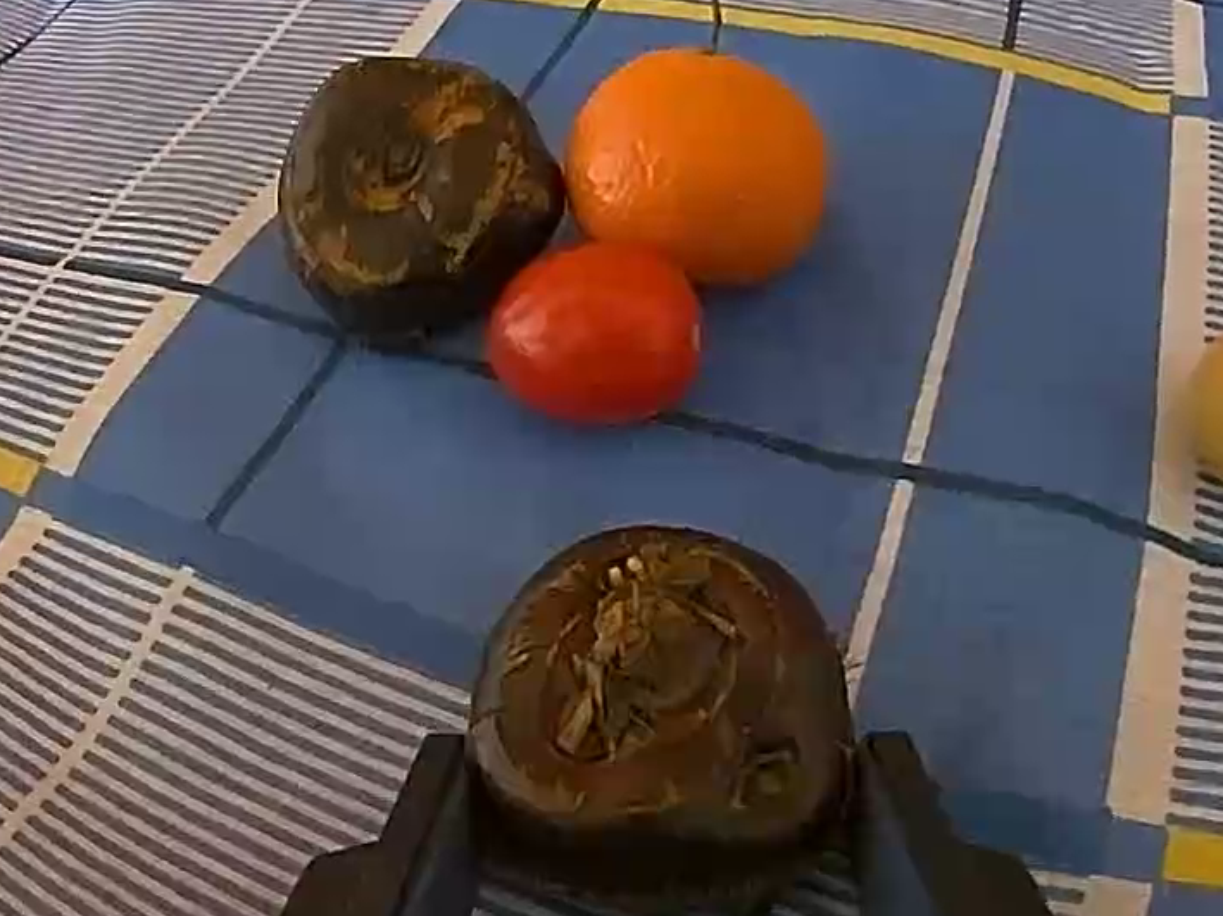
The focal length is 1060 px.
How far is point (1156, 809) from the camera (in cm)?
11.5
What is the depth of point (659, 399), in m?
0.15
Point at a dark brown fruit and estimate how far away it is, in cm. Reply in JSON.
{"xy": [421, 180], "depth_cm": 16.2}
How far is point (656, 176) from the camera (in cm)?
15.4
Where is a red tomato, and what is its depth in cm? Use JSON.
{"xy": [594, 337], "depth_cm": 14.8}
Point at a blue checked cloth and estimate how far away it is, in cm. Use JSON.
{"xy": [9, 702], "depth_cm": 13.5}
